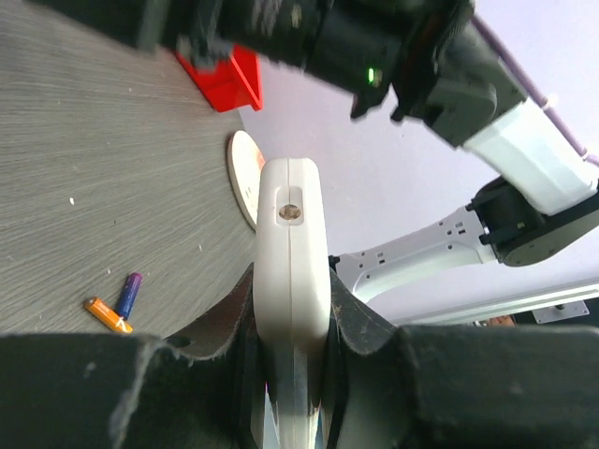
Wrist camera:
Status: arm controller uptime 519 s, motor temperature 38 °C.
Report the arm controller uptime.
The arm controller uptime is 519 s.
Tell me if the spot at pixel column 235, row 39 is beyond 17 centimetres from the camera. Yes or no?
yes
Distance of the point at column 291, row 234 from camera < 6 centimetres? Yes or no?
no
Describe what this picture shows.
A gripper with a pale finger is held over a grey wood-grain surface with a small orange cylinder, a small blue-purple cylinder, a red container and a round pale object, while another robot arm reaches in from above.
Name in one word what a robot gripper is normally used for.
Grasping
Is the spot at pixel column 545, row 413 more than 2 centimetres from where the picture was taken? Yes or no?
yes
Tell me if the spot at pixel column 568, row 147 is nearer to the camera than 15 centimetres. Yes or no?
no
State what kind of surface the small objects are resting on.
They are resting on a grey surface with a wood-grain pattern.
